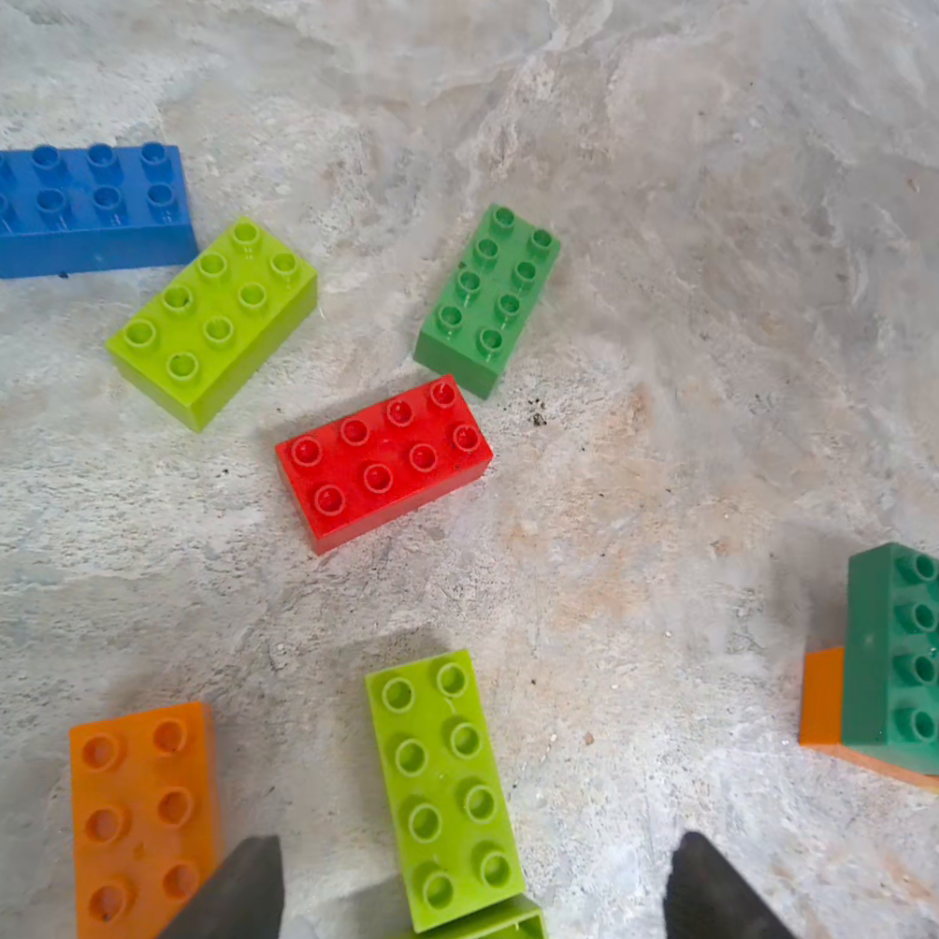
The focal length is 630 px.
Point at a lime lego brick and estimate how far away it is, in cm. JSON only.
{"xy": [241, 295], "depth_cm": 19.9}
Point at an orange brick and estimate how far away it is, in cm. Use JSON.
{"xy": [141, 758], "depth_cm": 15.7}
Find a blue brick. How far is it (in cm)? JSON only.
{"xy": [66, 209], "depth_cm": 19.5}
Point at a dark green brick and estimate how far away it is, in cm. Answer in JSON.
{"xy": [915, 638], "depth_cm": 20.0}
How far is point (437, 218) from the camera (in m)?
0.25
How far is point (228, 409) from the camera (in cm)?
20.8
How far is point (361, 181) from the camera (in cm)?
25.0
